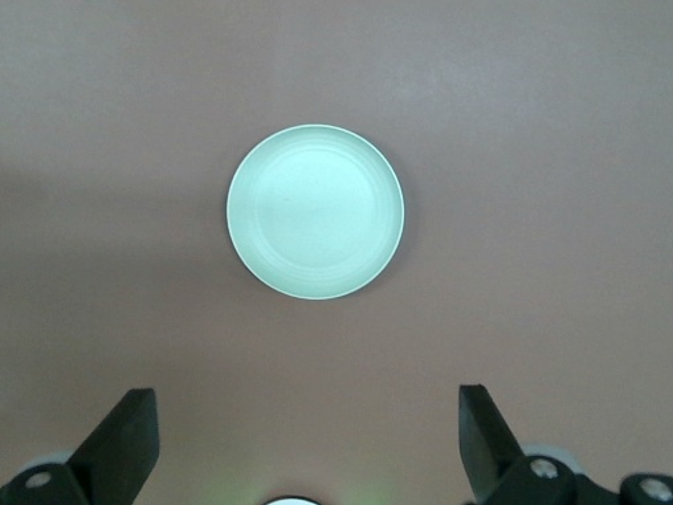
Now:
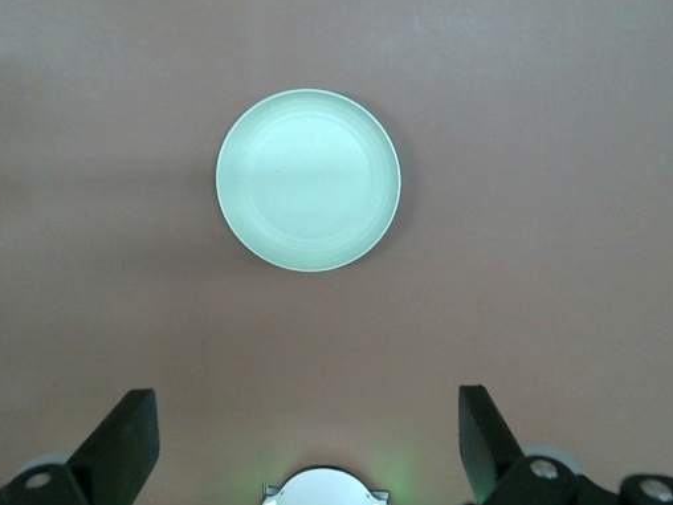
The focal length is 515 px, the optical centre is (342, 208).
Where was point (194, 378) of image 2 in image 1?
[178, 395]
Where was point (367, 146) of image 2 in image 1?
[375, 184]
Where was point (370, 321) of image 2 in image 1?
[359, 353]
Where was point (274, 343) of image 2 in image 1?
[263, 367]
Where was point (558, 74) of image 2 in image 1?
[558, 137]
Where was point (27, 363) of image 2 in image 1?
[10, 365]
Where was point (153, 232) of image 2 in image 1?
[157, 246]
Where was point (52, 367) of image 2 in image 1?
[35, 371]
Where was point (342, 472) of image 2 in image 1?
[314, 504]
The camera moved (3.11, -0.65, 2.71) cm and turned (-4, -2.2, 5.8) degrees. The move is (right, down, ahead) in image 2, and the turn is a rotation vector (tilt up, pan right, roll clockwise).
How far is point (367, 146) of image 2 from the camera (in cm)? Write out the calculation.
In image 1: (375, 184)
Lens distortion: small
Without the rotation = (375, 184) rotated by (4, 2.2, -5.8) degrees = (391, 143)
Shift in x = 391 - 367 = 24 px
Pixels from centre = 391 - 342 = 49 px
Depth = (focal length × move right - pixels from centre × move ahead) / shift = (515 × 3.11 - 49 × 2.71) / 24 = (1601.65 - 132.79) / 24 = 1468.86 / 24 = 61.2 cm
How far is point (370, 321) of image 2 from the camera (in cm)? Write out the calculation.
In image 1: (359, 353)
Lens distortion: small
Without the rotation = (359, 353) rotated by (4, 2.2, -5.8) degrees = (391, 312)
Shift in x = 391 - 370 = 21 px
Pixels from centre = 391 - 342 = 49 px
Depth = (focal length × move right - pixels from centre × move ahead) / shift = (515 × 3.11 - 49 × 2.71) / 21 = (1601.65 - 132.79) / 21 = 1468.86 / 21 = 69.9 cm
